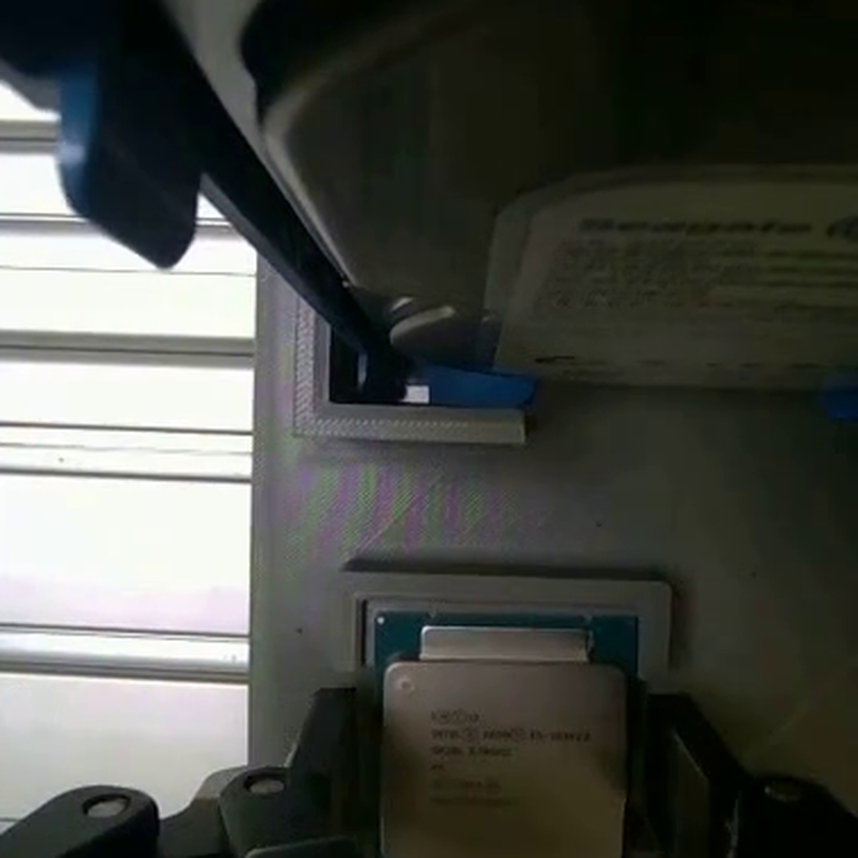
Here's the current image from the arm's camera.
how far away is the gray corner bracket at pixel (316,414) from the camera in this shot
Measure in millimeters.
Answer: around 125 millimeters
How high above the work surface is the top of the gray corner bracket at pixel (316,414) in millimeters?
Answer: around 44 millimeters
